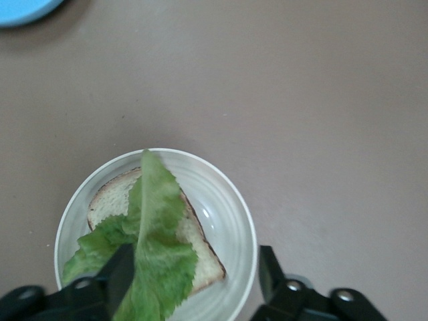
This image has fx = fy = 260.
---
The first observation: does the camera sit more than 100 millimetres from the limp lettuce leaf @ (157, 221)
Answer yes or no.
yes

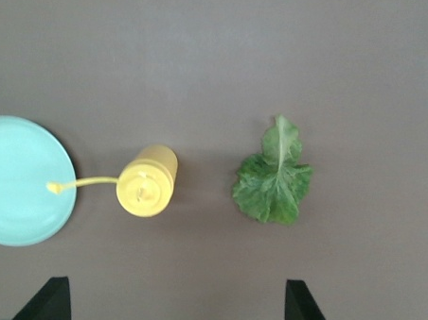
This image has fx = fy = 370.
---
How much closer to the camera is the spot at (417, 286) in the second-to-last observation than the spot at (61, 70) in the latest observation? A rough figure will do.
280 millimetres

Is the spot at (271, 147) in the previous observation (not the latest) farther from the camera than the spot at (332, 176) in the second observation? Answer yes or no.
no

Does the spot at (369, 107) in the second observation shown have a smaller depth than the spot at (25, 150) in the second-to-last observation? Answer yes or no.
no

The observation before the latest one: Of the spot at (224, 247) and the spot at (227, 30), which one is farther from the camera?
the spot at (227, 30)

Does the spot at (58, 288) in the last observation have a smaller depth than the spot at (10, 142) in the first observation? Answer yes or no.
yes

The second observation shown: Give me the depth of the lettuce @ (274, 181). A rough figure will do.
568 millimetres

